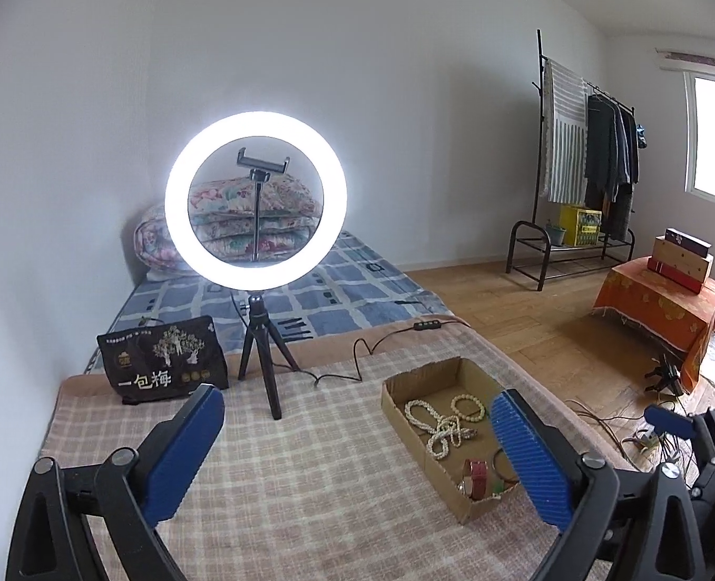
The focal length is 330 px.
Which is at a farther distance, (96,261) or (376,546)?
(96,261)

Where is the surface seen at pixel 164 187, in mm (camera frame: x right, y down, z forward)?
(-962, -521, 1361)

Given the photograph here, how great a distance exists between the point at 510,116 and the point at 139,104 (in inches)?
87.52

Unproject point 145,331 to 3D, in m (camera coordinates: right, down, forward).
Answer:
(-0.366, 0.069, 0.474)

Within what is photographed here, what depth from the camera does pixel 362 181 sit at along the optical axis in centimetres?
172.9

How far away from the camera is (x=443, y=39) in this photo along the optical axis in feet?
4.918

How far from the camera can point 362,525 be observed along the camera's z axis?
12.68 inches

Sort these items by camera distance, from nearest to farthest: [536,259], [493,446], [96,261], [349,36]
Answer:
[493,446]
[96,261]
[349,36]
[536,259]

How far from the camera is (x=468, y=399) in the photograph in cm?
52.0

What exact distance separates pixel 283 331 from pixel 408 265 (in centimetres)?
137.3

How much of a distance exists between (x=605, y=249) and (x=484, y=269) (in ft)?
5.210

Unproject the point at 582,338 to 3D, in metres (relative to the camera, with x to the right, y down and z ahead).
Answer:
(1.083, 0.224, 1.283)

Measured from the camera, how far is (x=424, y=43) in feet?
4.876

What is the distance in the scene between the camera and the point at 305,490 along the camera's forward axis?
0.371m

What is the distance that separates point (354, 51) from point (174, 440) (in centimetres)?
187.8

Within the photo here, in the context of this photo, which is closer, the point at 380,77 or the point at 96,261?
the point at 96,261

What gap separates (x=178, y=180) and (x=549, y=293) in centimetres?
198.1

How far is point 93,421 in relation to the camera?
1.363ft

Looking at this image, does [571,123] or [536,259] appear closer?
[571,123]

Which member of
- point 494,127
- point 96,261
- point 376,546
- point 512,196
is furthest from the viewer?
point 512,196

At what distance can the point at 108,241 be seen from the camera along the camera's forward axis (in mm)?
829

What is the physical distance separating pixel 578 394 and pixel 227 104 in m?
1.976

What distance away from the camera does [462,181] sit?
6.323 ft
